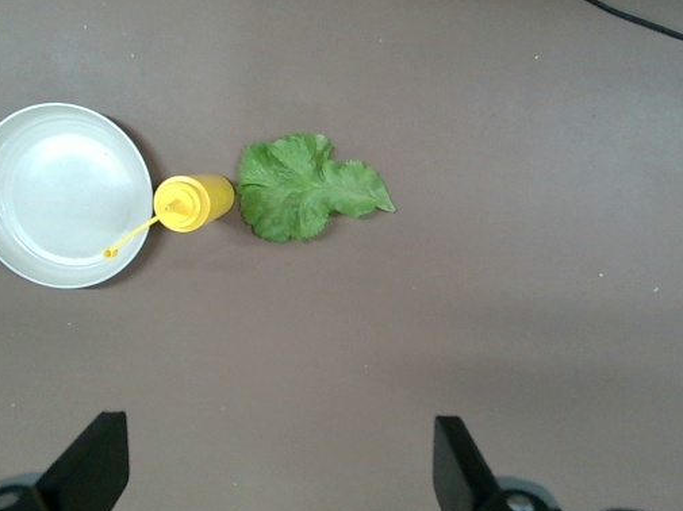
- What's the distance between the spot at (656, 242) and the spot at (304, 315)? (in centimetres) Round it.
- I'd say 40 cm.
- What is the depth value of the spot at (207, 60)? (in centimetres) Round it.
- The spot at (207, 60) sits about 55 cm away.
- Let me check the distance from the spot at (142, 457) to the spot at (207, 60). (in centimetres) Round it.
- About 47 cm, straight-line.
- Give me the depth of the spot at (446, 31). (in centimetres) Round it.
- 55 cm, roughly.
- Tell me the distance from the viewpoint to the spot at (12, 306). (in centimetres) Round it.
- About 59 cm from the camera.
